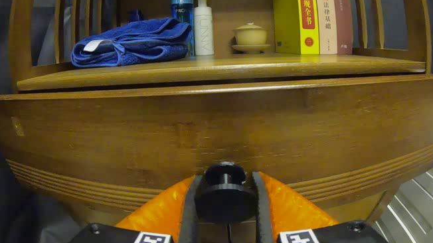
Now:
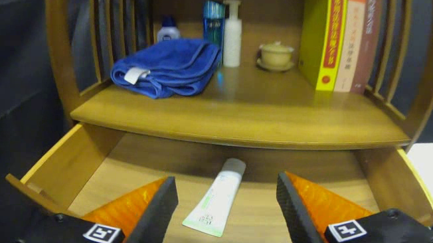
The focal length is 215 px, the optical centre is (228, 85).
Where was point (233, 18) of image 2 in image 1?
[202, 5]
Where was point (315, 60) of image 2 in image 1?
[293, 28]
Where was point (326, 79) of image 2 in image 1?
[309, 41]
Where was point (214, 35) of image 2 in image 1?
[183, 18]
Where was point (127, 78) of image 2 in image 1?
[86, 48]
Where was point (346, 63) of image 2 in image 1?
[326, 22]
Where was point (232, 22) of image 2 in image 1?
[201, 8]
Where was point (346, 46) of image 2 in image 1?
[320, 5]
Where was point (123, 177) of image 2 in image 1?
hidden
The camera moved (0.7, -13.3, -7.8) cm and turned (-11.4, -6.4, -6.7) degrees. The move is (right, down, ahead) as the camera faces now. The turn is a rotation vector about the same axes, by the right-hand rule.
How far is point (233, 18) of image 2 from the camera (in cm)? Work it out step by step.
Match in image 1: (202, 5)
Lens distortion: too large to triangulate
Depth ~ 51.8 cm
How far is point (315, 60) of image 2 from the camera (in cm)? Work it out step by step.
Match in image 1: (293, 28)
Lens distortion: too large to triangulate
Depth ~ 44.3 cm
